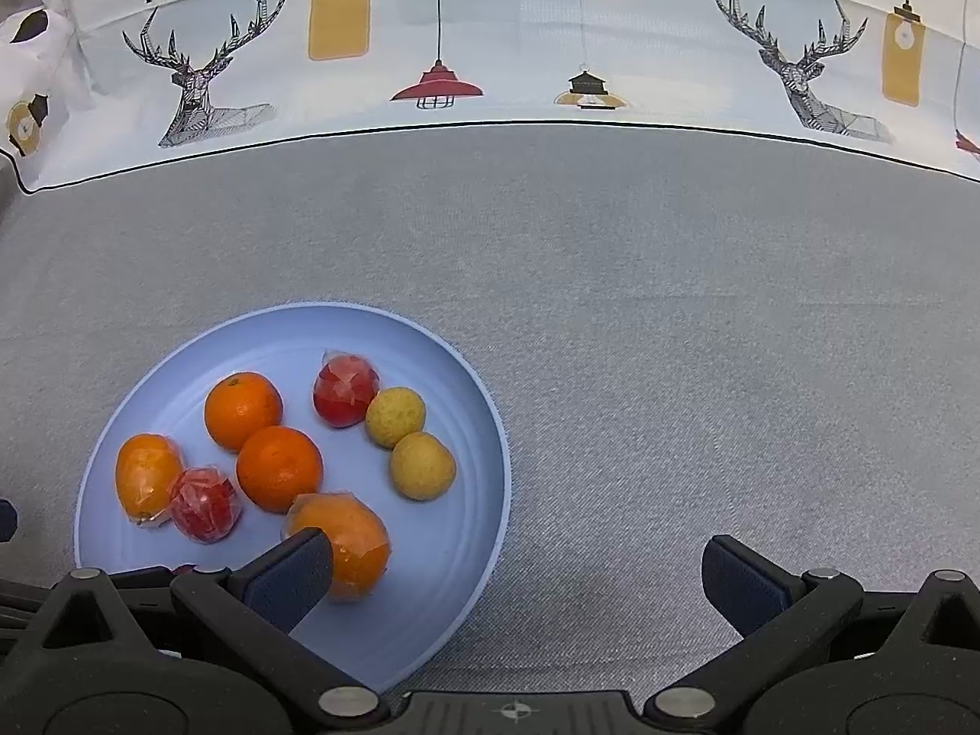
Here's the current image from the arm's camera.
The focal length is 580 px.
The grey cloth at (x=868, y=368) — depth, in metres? That's 0.279 metres.
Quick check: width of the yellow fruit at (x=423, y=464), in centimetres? Approximately 2.7 centimetres.
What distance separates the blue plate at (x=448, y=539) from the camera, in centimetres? About 21.9 centimetres.
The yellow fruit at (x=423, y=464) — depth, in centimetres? 22.3 centimetres, roughly.
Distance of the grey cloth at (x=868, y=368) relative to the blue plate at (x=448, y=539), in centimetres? They're about 24.3 centimetres apart.
